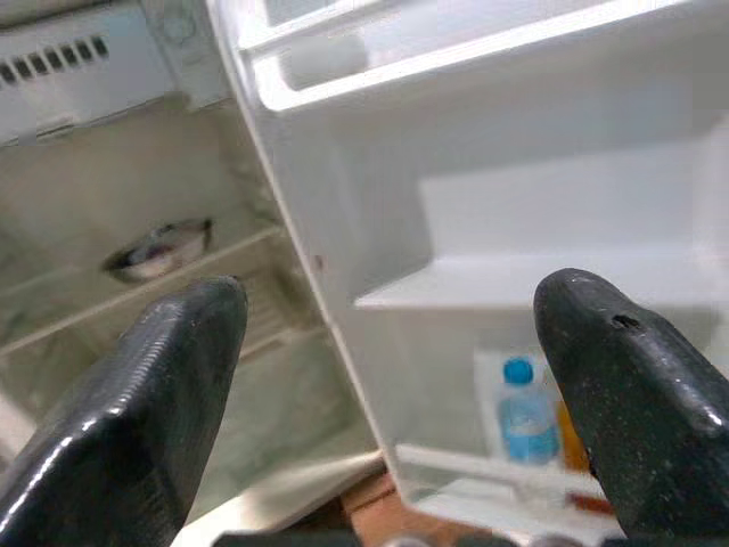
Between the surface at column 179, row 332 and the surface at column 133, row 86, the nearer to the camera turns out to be the surface at column 179, row 332.
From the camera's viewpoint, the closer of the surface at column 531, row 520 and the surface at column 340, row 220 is the surface at column 340, row 220.
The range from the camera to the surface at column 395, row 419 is 22.7 in.
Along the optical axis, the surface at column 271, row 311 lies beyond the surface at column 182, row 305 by 29.8 in.
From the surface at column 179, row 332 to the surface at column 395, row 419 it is 21.2 in.
